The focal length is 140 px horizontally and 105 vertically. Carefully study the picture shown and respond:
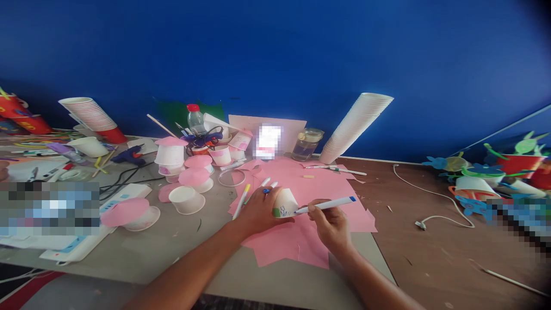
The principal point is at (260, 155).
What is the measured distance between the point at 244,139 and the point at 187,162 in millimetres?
197

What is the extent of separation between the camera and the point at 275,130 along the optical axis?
1.564ft

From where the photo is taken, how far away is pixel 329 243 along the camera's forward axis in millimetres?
226

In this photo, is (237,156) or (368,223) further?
(237,156)

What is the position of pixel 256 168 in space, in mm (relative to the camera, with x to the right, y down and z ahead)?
(-13, 61, 467)

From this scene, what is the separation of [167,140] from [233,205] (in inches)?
10.89

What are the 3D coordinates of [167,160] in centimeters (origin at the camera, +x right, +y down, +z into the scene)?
(-23.6, 1.8, 34.9)

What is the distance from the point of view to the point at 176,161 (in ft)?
1.187

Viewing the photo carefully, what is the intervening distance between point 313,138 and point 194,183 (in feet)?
1.238

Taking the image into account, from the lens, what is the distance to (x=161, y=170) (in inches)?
14.63

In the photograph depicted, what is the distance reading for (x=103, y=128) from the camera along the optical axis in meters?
0.490

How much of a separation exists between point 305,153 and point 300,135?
0.323ft

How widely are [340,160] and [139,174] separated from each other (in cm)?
72.1

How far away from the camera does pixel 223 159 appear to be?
44.0cm

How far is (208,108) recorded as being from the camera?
42.4cm

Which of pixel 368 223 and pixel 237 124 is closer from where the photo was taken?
pixel 368 223

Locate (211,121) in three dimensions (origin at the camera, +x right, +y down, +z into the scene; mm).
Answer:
(-151, -139, 421)

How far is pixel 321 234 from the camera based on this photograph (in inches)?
9.06

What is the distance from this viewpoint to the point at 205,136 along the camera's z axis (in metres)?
0.396

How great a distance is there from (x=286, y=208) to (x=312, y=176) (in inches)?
7.87
